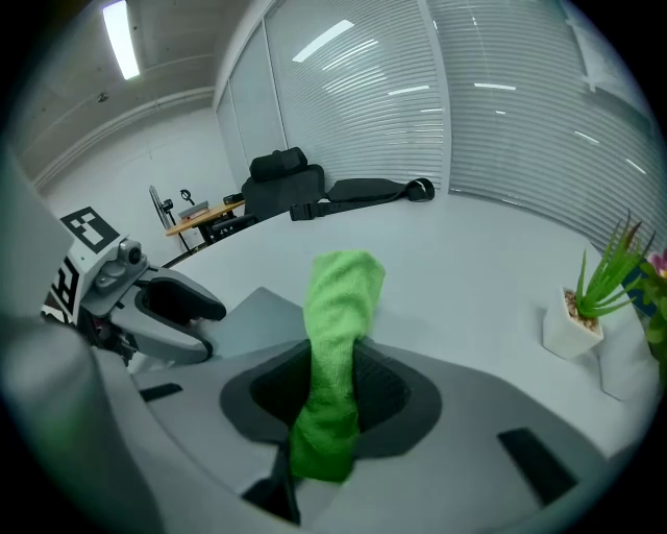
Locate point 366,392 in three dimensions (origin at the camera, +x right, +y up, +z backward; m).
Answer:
(0.019, -0.077, -0.077)

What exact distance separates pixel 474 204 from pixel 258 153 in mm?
1873

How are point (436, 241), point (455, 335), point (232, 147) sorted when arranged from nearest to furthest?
1. point (455, 335)
2. point (436, 241)
3. point (232, 147)

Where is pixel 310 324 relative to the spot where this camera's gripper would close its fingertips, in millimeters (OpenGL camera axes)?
(-10, 9, -1)

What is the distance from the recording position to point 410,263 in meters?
0.205

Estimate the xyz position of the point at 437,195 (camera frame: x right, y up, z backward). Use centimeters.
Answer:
(39.3, 26.0, -50.8)

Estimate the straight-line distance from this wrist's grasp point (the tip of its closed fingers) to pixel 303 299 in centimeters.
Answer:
8.1

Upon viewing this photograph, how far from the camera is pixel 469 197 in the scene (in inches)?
18.07

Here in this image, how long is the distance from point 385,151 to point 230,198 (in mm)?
1460

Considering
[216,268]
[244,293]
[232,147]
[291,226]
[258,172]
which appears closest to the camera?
[244,293]

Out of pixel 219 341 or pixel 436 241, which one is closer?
pixel 219 341

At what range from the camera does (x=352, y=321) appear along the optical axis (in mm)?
106

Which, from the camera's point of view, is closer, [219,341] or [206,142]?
[219,341]

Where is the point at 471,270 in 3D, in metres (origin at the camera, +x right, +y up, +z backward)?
(0.183, -0.009, -0.170)

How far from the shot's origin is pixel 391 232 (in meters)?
0.293

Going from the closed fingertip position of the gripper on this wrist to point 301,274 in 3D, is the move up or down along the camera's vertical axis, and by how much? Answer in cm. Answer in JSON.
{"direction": "up", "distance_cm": 3.7}

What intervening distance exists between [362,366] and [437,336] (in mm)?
80

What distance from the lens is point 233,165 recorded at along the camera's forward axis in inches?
83.83

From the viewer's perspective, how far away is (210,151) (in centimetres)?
201.9

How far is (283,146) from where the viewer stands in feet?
3.467

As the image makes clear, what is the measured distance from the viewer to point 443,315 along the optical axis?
0.131 metres

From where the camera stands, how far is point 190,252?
229.1cm

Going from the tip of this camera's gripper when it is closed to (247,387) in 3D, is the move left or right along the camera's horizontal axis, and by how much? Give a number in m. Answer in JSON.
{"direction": "left", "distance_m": 0.025}

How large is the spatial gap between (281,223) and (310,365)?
41.9 cm

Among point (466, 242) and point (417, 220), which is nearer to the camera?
point (466, 242)

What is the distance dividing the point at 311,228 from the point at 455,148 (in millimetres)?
612

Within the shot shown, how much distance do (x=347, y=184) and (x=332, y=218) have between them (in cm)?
21.6
